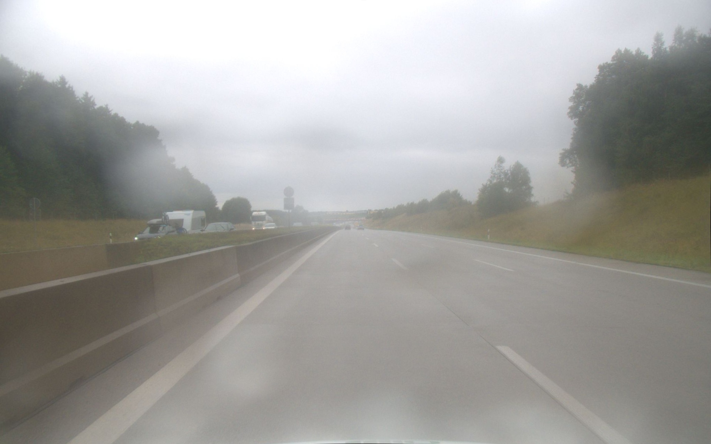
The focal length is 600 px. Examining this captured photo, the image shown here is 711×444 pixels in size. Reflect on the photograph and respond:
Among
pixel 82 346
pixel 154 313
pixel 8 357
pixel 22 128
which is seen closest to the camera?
pixel 8 357

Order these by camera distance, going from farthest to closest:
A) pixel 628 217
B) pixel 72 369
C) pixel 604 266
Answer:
pixel 628 217
pixel 604 266
pixel 72 369

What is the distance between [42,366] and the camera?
192 inches

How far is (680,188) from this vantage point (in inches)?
1566

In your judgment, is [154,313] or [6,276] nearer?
[154,313]

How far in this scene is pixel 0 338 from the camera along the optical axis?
14.3 ft

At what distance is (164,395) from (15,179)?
7222 centimetres

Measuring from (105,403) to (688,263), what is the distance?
22.0m

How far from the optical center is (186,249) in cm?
1582

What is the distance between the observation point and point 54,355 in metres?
5.04

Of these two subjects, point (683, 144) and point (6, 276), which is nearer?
point (6, 276)

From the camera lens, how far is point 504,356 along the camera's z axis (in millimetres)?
6984

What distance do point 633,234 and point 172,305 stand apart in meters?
32.0

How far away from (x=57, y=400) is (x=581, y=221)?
46.3 meters

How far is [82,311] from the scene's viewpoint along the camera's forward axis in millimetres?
5612

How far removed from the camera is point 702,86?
52362mm

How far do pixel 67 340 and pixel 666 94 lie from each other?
66778 mm

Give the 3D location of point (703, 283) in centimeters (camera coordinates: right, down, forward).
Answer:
(905, 164, 1584)

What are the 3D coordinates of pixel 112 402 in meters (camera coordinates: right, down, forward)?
(-2.12, 1.50, 5.10)

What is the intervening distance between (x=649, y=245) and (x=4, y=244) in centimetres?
4298

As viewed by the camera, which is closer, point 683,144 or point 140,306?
point 140,306

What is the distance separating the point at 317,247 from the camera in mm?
34887

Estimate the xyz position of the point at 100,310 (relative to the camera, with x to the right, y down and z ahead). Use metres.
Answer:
(-2.68, 0.90, 6.13)
